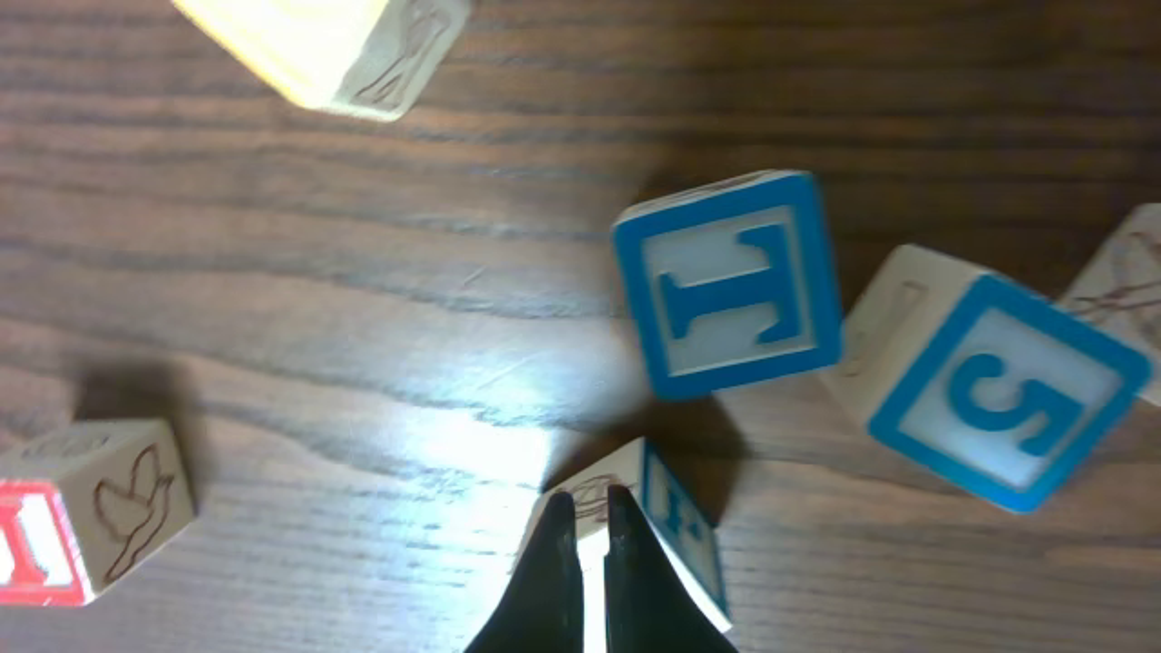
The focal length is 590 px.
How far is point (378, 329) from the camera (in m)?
0.133
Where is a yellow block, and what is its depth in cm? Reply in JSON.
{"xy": [349, 53], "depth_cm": 8.9}
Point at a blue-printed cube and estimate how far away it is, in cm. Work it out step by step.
Location: (985, 383)
Edges: (931, 468), (1029, 292)
Size in the image = sqrt((1029 - 931)^2 + (468 - 292)^2) = 201 px
Real size: about 3.0 cm
Depth = focal length * real size / size in the image = 590 * 3.0 / 201 = 8.8 cm
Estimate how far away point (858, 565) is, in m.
0.132
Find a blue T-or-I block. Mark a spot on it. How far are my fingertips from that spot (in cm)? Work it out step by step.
Where the fingertips would meet: at (573, 540), depth: about 9.5 cm
Blue T-or-I block: at (722, 245), depth: about 8.8 cm
Forward = object depth - fingertip depth = 8.8 - 9.5 = -0.7 cm
Right of the fingertips: about 2.2 cm
Down from the fingertips: about -4.6 cm
Straight-line distance = sqrt(forward^2 + right^2 + down^2) = sqrt((-0.7)^2 + 2.2^2 + (-4.6)^2) = 5.1 cm
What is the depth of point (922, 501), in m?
0.126
